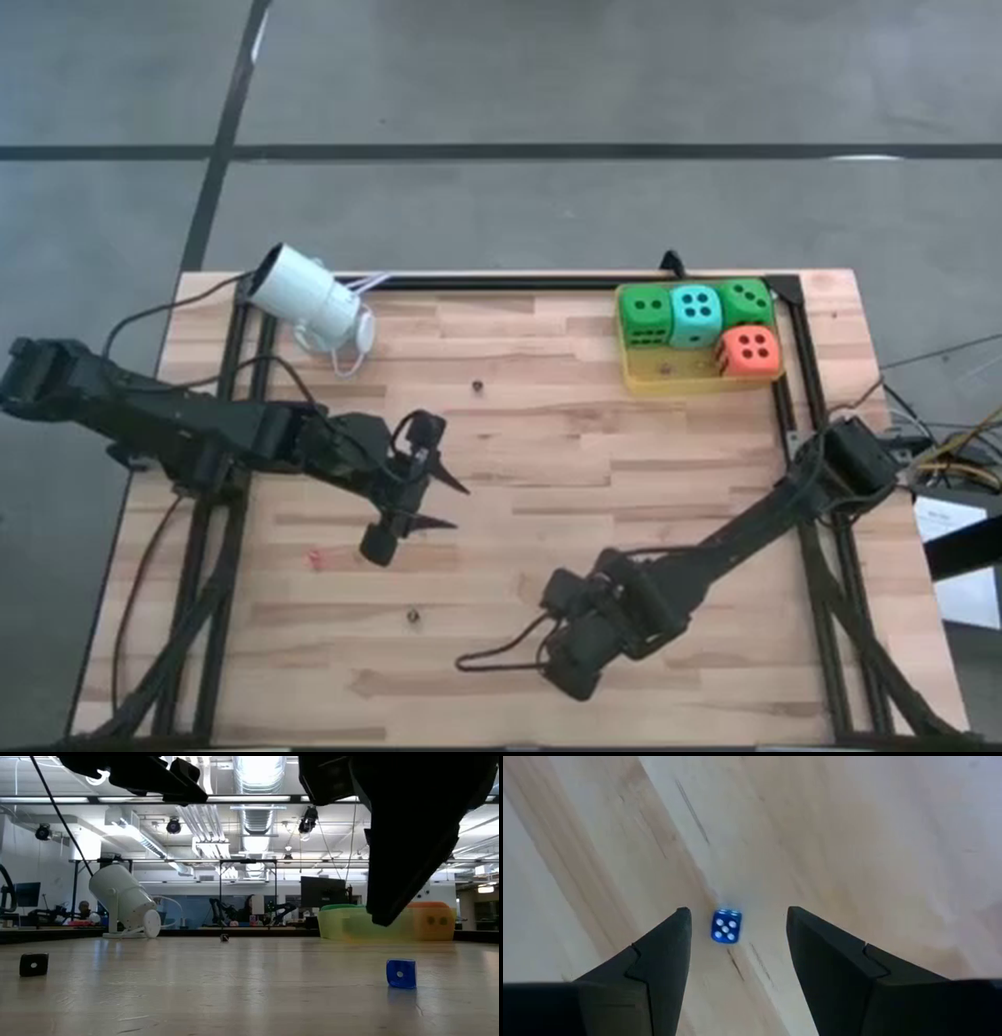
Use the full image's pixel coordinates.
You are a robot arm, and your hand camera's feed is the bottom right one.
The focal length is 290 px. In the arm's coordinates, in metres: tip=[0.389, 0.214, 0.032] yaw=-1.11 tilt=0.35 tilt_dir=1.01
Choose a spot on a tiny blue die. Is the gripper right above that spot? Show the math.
Tiny blue die: at (726, 927)
Where the gripper would land: (753, 907)
Offset right in the image ≈ -0.012 m
Offset up in the image ≈ -0.008 m
Image right, in the arm's axes = (cos(yaw), sin(yaw)) = (cos(-1.11), sin(-1.11)) = (0.445, -0.896)
Image up, in the arm's axes = (-sin(yaw), cos(yaw)) = (0.896, 0.445)
Move = offset right * image right + offset up * image up = -0.012 * (0.445, -0.896) + (-0.008) * (0.896, 0.445) = (-0.013, 0.007) m
Target = tip + move = (0.389, 0.214) + (-0.013, 0.007) = (0.376, 0.221) m
Length of the move = sqrt((-0.013)^2 + 0.007^2) = 0.015 m
Lined up (within 0.02 m)? 0.015 < 0.02, so yes
